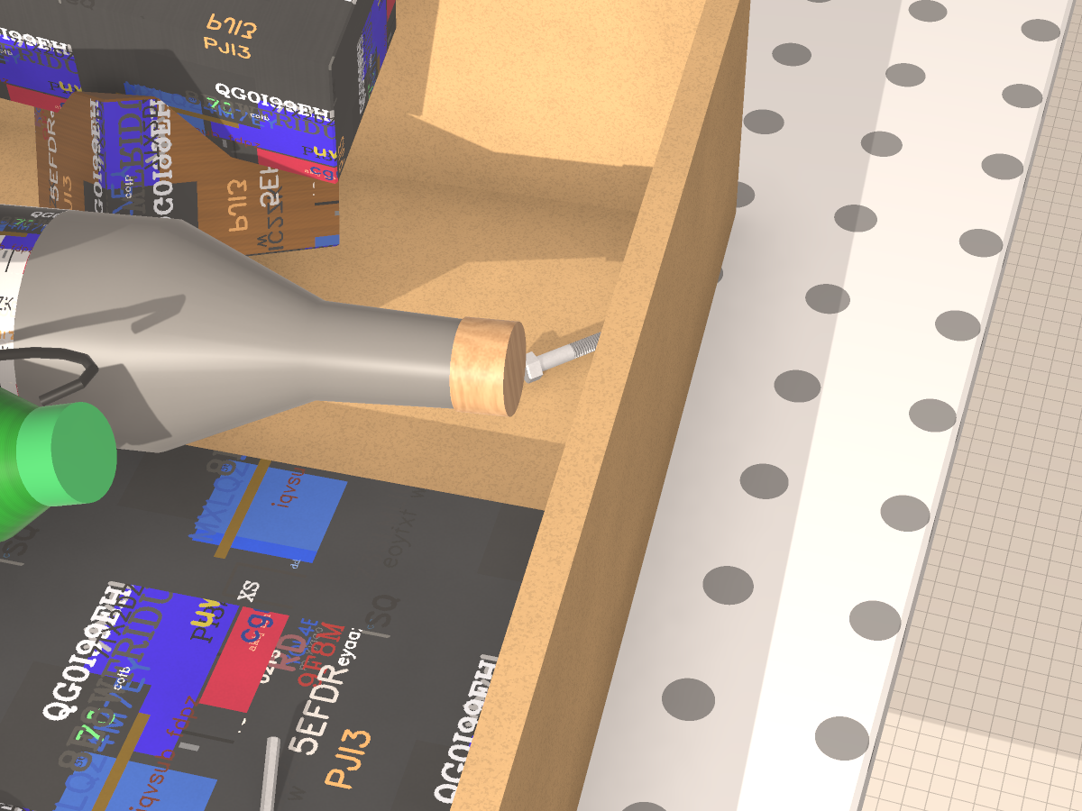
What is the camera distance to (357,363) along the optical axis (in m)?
0.665

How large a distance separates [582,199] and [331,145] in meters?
0.140

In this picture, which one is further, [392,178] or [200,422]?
[392,178]

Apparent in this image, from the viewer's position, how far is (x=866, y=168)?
85.9 cm

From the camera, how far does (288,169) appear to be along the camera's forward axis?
75.0 cm

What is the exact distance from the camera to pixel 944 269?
0.815 metres

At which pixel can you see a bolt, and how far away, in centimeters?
[558, 357], 76.9 centimeters

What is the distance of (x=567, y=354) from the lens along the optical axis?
2.529 ft

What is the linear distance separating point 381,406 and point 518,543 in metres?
0.100

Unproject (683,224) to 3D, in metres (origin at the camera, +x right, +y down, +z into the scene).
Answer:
(0.045, -0.057, 0.676)

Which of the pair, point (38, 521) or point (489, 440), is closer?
point (38, 521)

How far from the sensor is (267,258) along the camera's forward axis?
32.27 inches

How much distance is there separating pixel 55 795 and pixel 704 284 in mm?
293

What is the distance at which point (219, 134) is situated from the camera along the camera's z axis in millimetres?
742

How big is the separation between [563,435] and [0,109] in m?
0.293

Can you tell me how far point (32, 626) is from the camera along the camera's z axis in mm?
665

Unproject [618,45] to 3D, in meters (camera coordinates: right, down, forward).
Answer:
(0.028, -0.132, 0.784)
